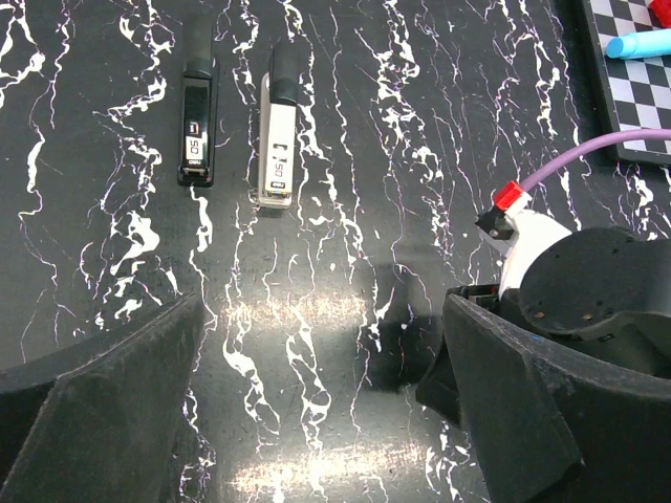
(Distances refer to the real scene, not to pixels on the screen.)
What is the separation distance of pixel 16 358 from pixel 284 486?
0.234 metres

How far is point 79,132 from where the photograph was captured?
0.370m

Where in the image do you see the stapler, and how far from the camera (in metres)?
(278,141), 0.371 metres

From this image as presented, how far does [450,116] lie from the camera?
0.484 metres

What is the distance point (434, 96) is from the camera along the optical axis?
485 millimetres

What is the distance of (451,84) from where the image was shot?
0.498 metres

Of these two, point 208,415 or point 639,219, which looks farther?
point 639,219

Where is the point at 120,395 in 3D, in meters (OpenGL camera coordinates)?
(-0.043, -0.029, -0.085)

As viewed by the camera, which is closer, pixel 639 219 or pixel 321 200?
pixel 321 200

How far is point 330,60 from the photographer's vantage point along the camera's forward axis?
462 millimetres

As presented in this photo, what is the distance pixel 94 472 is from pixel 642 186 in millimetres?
662

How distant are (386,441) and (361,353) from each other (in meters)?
0.080

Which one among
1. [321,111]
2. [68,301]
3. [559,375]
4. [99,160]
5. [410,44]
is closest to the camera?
[559,375]

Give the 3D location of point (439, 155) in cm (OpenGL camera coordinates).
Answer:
(12.7, 11.3, -46.5)

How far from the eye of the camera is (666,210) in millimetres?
535

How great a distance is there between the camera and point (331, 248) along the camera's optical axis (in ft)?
1.320

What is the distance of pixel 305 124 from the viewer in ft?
1.417

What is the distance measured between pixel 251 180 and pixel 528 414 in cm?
34.7
